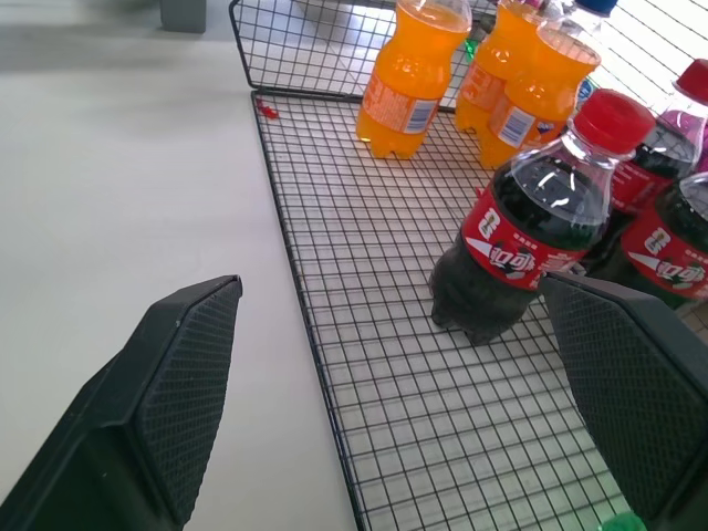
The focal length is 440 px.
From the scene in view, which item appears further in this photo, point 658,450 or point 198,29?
point 198,29

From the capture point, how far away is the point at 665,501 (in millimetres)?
64

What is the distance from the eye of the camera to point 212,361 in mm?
83

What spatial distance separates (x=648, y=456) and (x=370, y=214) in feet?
0.922

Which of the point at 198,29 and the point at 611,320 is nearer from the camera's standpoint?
the point at 611,320

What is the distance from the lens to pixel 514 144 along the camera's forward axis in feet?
1.252

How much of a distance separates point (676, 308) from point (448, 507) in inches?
7.68

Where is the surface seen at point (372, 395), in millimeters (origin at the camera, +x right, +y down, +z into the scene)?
(11, 72, 240)

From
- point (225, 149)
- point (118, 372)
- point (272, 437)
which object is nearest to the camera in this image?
point (118, 372)

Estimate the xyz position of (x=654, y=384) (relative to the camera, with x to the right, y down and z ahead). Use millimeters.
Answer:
(46, 18, 65)

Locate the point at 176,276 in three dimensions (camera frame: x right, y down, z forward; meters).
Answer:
(-0.102, 0.007, 0.254)

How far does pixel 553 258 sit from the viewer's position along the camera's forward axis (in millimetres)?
218

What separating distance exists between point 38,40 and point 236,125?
0.183 m

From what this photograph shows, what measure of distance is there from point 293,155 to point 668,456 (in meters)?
0.330

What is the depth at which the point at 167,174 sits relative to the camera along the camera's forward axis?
11.93 inches

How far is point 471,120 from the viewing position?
436mm

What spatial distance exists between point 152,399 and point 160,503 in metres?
0.018

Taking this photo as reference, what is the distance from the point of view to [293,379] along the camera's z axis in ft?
0.763

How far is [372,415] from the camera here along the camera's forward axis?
23.2 cm

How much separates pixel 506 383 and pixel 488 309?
0.054m

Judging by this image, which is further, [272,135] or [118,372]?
[272,135]

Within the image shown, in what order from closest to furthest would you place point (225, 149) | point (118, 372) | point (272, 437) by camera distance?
point (118, 372)
point (272, 437)
point (225, 149)

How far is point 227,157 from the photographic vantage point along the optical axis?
0.332 metres
